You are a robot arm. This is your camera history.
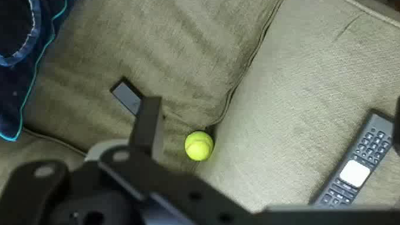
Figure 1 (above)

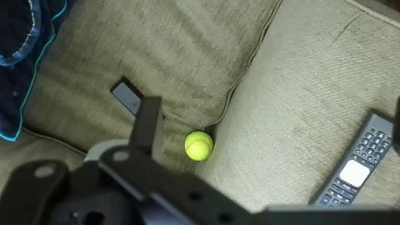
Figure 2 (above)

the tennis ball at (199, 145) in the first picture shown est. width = 1.7 inches
